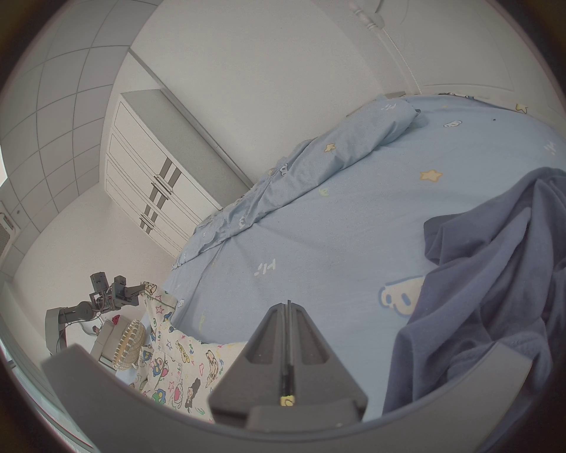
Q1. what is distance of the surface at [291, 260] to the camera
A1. approximately 25.4 cm

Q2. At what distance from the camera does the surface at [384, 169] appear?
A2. approximately 25.8 cm

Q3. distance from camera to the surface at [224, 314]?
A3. approximately 25.7 cm

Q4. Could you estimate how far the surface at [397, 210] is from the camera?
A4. approximately 17.9 cm

